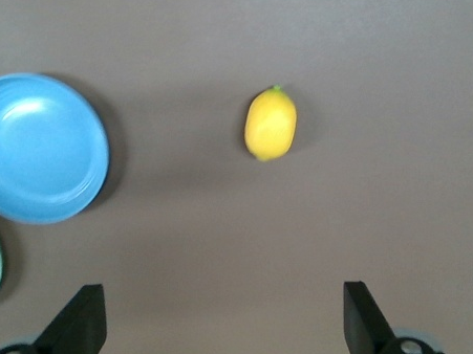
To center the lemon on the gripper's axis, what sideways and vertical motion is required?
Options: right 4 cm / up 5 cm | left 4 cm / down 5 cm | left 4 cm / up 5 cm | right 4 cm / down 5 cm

right 4 cm / up 5 cm

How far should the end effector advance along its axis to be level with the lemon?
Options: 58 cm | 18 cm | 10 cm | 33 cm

33 cm

